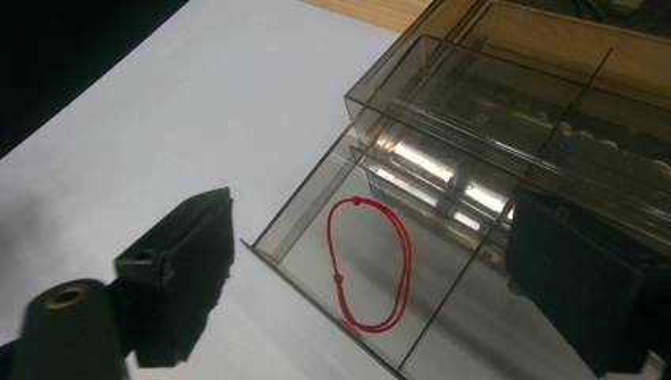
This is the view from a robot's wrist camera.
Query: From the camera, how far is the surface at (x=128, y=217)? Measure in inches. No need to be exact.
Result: 12in
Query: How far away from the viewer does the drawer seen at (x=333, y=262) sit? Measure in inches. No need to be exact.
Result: 9in
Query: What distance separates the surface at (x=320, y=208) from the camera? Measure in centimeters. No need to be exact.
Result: 17cm
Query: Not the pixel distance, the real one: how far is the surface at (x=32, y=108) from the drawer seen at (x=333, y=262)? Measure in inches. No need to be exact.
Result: 18in
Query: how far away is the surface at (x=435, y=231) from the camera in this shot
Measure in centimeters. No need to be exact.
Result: 22cm
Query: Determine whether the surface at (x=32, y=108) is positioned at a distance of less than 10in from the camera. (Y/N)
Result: N
